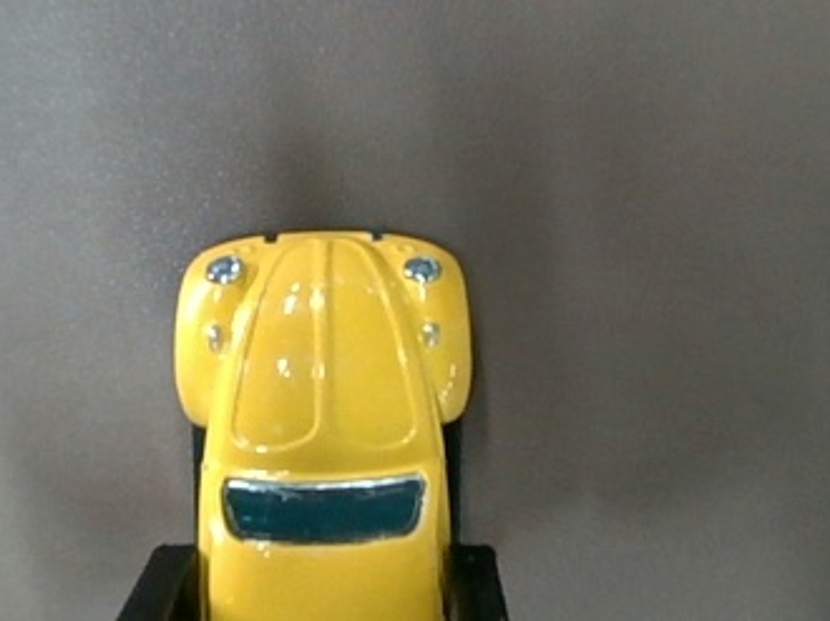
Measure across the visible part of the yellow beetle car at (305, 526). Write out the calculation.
True size ≈ 3.7 cm
Edges: (199, 526), (451, 526)
Size in pixels = 451 − 199 = 252 px
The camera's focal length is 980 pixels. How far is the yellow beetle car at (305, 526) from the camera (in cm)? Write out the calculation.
Depth = focal length × true size / size in pixels = 980 × 3.7 / 252 = 14.4 cm
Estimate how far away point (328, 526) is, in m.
0.14
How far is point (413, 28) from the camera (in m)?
0.17
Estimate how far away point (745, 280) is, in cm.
17.3
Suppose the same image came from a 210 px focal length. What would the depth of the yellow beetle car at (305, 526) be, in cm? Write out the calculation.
Depth = focal length × true size / size in pixels = 210 × 3.7 / 252 = 3.1 cm
